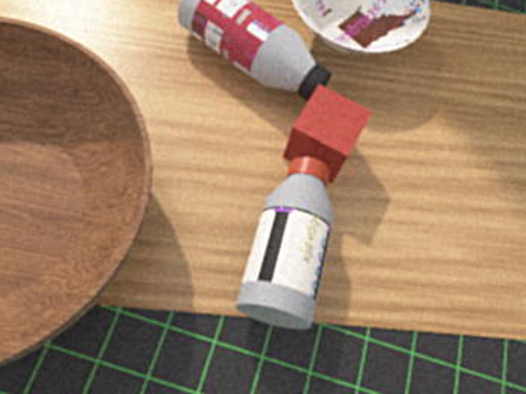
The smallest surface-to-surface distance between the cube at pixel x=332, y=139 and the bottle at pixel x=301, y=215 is 8 millimetres.
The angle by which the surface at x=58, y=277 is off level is 26 degrees.
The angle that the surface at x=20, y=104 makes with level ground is 28 degrees.
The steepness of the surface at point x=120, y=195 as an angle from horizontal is 37 degrees.
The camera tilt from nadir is 25 degrees.
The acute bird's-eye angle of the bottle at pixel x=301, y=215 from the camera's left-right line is 75 degrees.
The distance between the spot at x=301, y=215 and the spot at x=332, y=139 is 68 millimetres.
